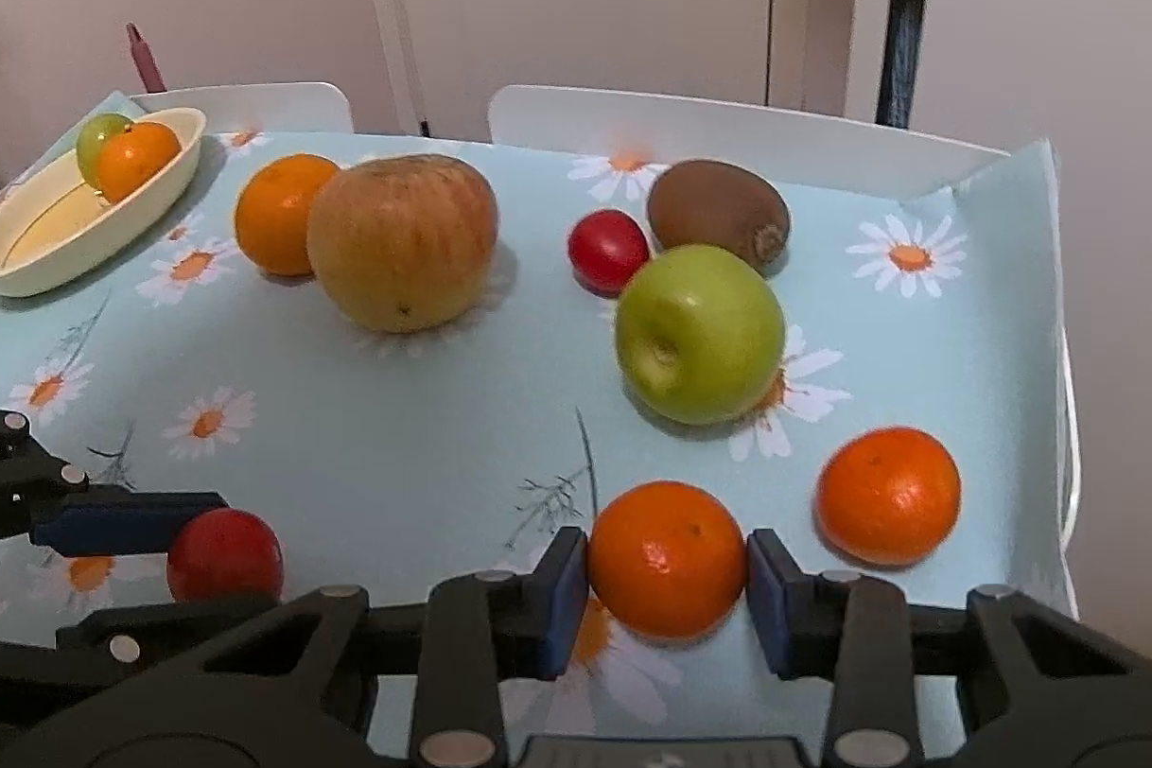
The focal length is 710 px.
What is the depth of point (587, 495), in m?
0.204
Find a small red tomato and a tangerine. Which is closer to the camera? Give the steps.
Small red tomato: at (608, 252), depth ≈ 25.8 cm
Tangerine: at (668, 559), depth ≈ 13.0 cm
Depths: 13.0 < 25.8
Closer: tangerine
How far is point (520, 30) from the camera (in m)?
1.205
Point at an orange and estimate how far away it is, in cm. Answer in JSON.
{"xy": [280, 214], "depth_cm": 26.2}
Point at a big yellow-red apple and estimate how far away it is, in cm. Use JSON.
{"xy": [403, 242], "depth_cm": 21.7}
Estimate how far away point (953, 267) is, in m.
0.266
